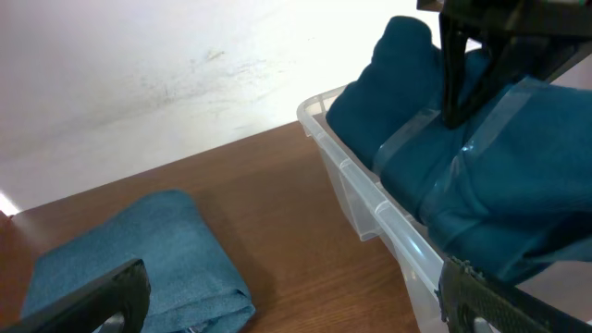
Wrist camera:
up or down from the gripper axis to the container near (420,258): down
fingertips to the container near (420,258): 69 mm
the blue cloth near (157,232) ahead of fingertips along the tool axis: 195 mm
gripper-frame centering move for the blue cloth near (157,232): 155 mm left and 139 mm down
